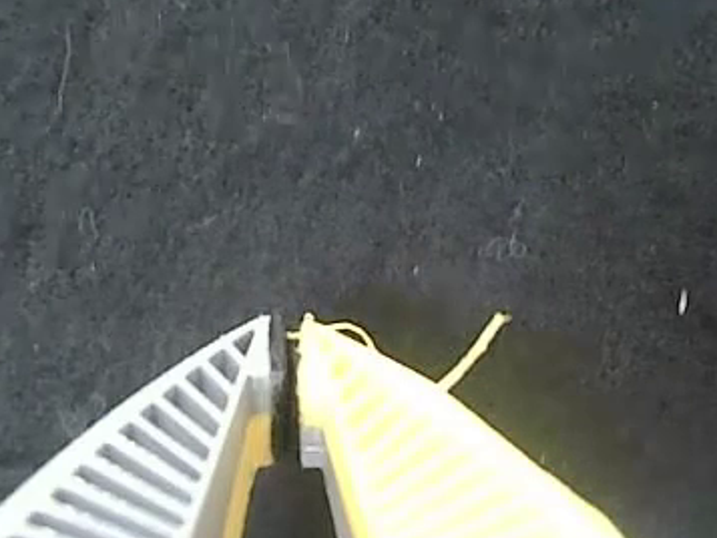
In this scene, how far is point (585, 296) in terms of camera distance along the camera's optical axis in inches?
6.02

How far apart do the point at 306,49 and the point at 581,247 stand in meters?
0.058

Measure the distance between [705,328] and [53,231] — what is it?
108mm

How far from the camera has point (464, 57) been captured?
0.156m

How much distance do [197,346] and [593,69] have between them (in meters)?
0.082

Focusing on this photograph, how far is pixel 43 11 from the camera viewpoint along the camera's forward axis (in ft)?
0.487

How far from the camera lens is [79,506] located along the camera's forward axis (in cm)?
9.3

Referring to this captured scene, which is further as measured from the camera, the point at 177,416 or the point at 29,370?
the point at 29,370

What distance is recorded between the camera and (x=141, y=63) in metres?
0.149

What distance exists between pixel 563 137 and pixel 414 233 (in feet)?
0.100

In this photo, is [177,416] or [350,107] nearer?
[177,416]

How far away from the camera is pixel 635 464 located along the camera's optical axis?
151 millimetres

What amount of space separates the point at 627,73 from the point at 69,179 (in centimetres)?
9.5

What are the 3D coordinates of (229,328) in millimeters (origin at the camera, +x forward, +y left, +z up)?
(148, 21, -9)

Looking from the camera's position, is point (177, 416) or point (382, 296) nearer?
point (177, 416)

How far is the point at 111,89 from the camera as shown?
148mm

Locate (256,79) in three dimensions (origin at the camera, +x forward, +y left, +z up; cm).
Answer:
(15.2, 1.7, 3.2)

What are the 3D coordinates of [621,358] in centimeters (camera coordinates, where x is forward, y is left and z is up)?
(15.2, -4.4, -1.5)

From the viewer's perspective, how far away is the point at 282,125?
0.499ft

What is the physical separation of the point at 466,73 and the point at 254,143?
39 millimetres

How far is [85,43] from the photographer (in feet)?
0.486
